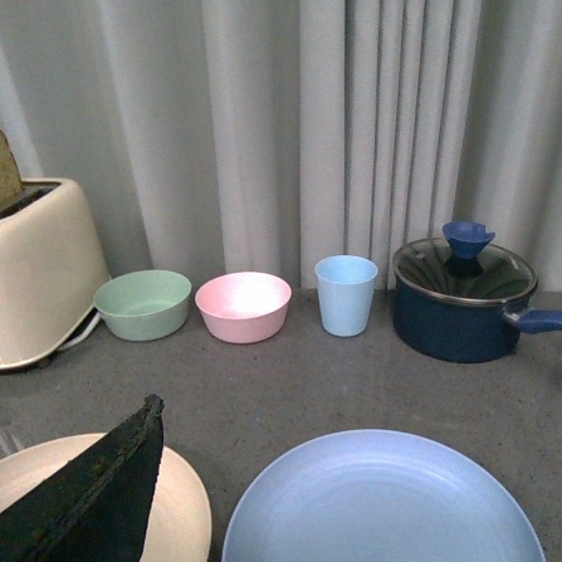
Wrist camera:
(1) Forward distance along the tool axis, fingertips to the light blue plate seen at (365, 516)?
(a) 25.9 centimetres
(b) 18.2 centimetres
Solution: (b) 18.2 centimetres
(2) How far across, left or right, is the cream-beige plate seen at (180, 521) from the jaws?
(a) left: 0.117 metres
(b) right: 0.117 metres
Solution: (a) left: 0.117 metres
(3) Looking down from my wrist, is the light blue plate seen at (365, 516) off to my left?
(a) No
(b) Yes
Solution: (a) No
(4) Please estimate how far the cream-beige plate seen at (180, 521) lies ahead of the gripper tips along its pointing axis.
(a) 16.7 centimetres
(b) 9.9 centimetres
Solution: (a) 16.7 centimetres
